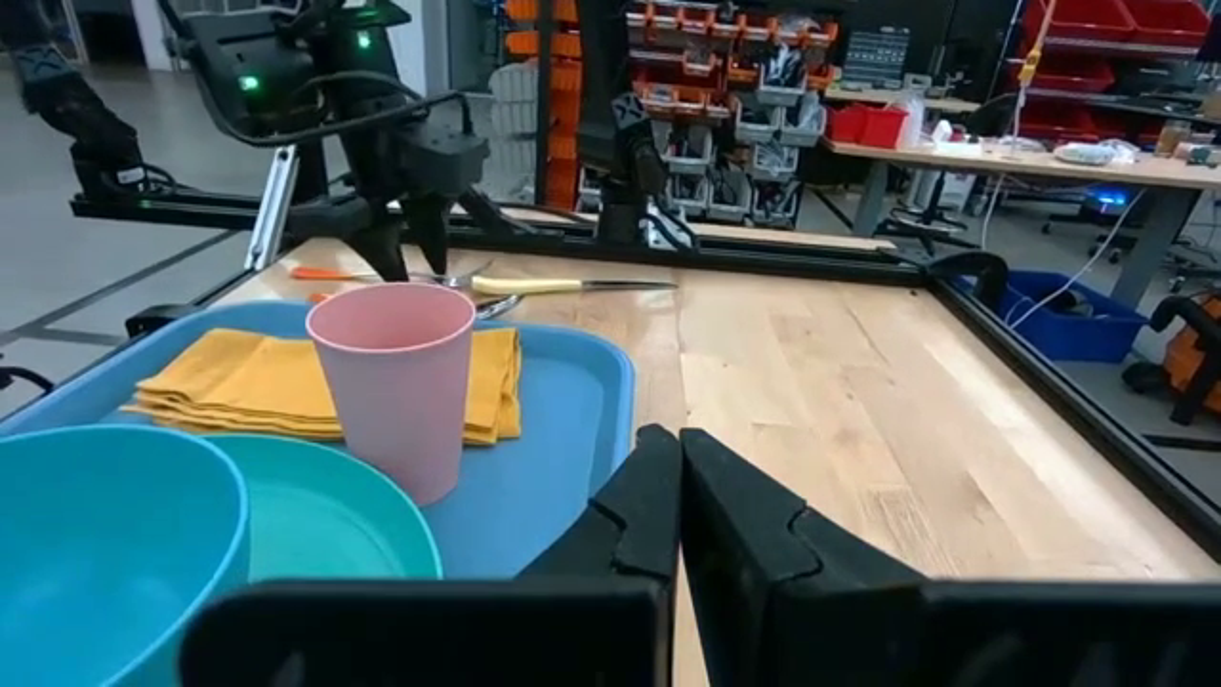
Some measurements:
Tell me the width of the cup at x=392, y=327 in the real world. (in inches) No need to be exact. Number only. 3
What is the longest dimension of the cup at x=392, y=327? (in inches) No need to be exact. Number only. 4
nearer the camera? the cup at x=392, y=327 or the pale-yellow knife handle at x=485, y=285 cup
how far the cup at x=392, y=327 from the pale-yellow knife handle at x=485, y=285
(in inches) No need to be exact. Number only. 10
